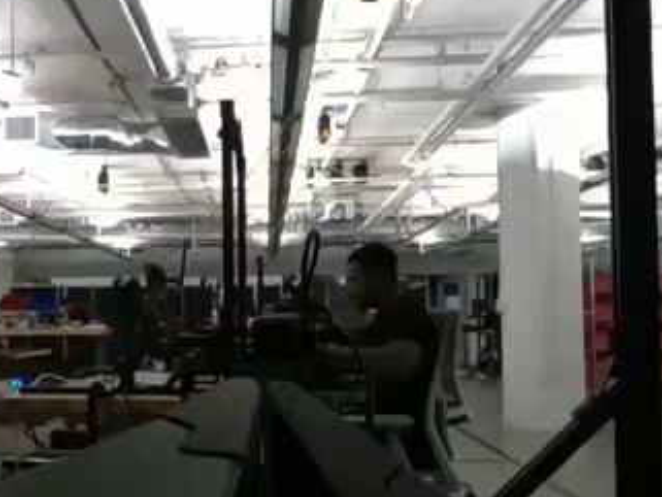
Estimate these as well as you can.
Operator: camera distance: pixel <186, 87> less than pixel <386, 489>?
Robot: no
Operator: How far back from the lens is pixel <155, 190>? Tell me briefly.
Robot: Somewhere near 537 cm.
Operator: For this image, determine the depth of pixel <394, 180>. Tell me briefly.
Robot: Approximately 577 cm.
